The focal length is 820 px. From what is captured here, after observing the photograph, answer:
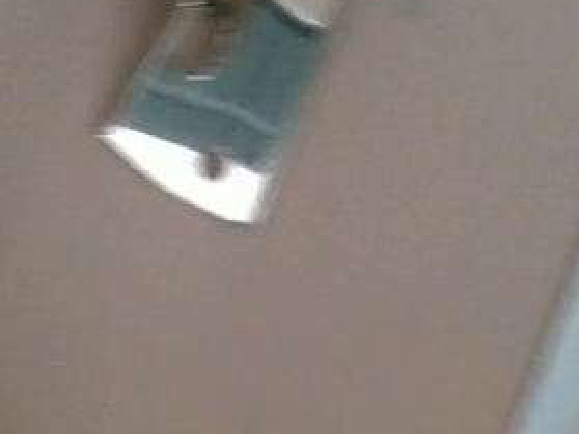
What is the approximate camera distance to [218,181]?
12.4cm

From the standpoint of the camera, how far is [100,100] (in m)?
0.109

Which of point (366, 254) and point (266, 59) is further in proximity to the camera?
point (366, 254)

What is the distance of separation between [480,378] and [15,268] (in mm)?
109

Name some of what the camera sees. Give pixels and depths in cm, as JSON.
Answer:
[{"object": "metal clip", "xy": [274, 63], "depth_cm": 12.8}]

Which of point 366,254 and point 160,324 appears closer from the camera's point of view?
point 160,324

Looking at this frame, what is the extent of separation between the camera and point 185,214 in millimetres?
121

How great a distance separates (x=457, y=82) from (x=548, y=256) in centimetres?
5.1

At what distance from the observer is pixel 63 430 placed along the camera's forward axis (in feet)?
0.357

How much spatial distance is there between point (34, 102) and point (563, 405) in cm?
15.0

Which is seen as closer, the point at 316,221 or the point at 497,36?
the point at 316,221

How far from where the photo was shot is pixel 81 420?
0.111 metres

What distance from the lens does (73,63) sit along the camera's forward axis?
106 mm

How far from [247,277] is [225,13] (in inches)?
1.56

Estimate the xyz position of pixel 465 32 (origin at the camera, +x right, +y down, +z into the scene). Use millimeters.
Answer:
(31, -33, 160)

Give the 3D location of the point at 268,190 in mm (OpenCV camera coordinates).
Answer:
(-4, -4, 131)

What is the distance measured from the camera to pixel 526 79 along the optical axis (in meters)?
0.175

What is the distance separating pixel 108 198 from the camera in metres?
0.111
